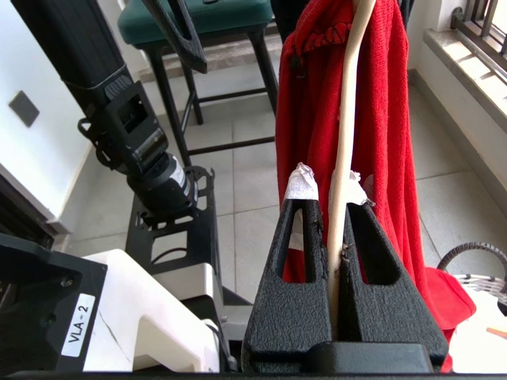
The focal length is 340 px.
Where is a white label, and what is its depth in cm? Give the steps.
Pixel: (77, 330)
Edge pixels: (69, 356), (87, 294)
Size in the image = sqrt((87 - 69)**2 + (356 - 294)**2) = 65 px
True size ~ 3.9 cm
Depth = focal length * true size / size in the image = 340 * 3.9 / 65 = 20.4 cm
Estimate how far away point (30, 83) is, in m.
1.186
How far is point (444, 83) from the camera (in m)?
1.283
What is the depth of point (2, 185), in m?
1.050
